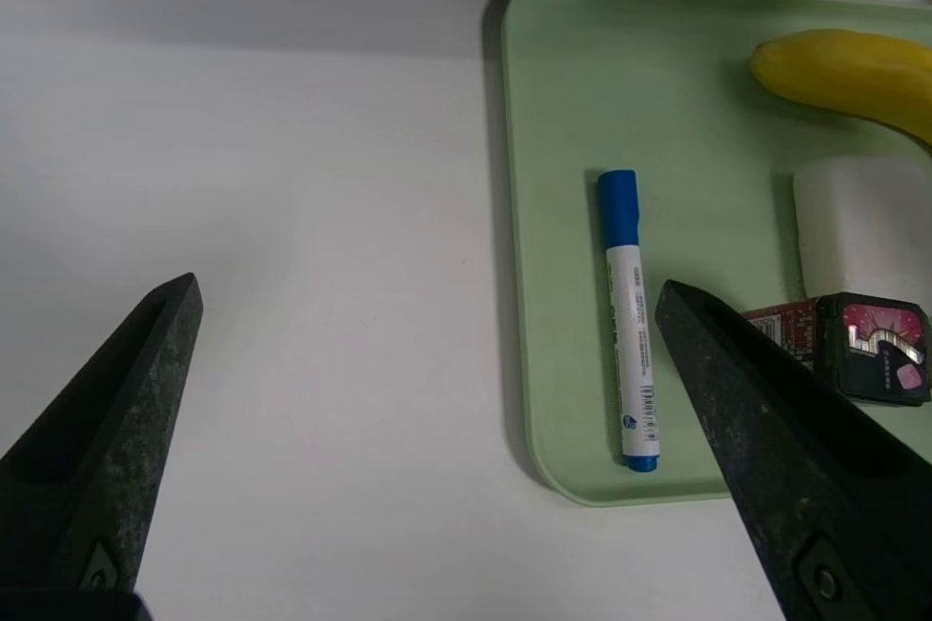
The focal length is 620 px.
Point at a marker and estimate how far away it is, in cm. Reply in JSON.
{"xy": [615, 185], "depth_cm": 29.9}
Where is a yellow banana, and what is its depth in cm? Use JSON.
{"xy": [869, 75], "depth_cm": 31.4}
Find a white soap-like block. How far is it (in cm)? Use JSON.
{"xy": [864, 211], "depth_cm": 30.5}
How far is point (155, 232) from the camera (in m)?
0.277
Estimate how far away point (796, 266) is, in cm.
32.6
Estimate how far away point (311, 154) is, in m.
0.293
